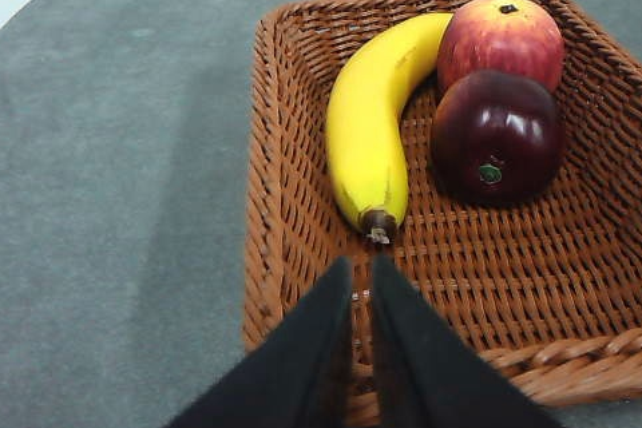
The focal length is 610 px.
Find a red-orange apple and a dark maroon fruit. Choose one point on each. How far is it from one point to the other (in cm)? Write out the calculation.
Red-orange apple: at (502, 39), depth ≈ 31.6 cm
Dark maroon fruit: at (496, 138), depth ≈ 27.0 cm
Offset across the image ≈ 5.2 cm
Depth offset = 31.6 − 27.0 = 4.6 cm
Total distance = √(offset across the image² + depth offset²) = √(5.2² + 4.6²) = 6.9 cm
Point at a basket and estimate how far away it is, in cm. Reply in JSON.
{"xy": [619, 246], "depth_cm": 27.1}
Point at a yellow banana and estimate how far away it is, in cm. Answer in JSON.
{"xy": [373, 127], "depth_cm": 29.1}
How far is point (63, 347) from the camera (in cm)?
25.0
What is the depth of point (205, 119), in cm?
39.6
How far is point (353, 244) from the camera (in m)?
0.28
